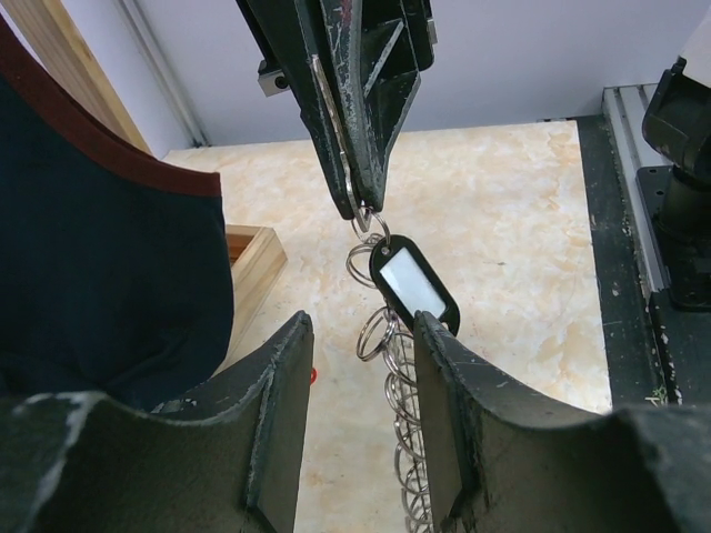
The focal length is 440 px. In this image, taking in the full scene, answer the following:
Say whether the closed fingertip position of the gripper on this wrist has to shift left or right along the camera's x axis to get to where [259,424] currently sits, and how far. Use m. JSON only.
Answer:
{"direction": "left", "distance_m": 0.019}

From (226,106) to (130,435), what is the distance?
870mm

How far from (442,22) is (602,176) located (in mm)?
312

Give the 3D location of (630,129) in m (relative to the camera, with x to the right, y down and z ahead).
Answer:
(0.342, -0.175, 0.546)

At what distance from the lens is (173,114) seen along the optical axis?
831 mm

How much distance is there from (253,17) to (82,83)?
11.22 inches

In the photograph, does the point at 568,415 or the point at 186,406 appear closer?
the point at 568,415

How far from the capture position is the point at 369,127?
0.139 meters

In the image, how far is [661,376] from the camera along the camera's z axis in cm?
33.0

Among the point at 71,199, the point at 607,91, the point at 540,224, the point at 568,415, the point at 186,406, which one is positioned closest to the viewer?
the point at 568,415

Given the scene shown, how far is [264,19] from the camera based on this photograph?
0.132 metres

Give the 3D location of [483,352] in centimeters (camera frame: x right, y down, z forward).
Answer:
(10.4, 7.3, 36.9)

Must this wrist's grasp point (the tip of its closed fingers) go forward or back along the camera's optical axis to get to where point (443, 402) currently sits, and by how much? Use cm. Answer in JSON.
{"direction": "back", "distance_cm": 5.4}

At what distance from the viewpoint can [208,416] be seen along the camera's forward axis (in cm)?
6.4

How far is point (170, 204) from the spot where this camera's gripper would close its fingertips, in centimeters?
20.4

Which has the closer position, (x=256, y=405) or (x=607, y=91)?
(x=256, y=405)

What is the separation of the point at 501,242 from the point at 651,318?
0.496 ft

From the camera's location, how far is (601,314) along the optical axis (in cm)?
37.0

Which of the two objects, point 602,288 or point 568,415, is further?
point 602,288

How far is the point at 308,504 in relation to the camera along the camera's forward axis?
313 millimetres

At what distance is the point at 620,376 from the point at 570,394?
0.049 m

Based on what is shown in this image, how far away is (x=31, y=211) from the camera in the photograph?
253 mm

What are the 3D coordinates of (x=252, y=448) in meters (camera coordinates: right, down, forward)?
(-0.018, 0.031, 0.074)

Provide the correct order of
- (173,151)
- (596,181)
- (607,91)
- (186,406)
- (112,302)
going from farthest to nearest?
(173,151)
(607,91)
(596,181)
(112,302)
(186,406)

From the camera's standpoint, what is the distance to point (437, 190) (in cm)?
54.6

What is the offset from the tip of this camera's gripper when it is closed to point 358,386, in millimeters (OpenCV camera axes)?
(-3, 84, 224)

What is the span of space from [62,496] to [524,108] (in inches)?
29.29
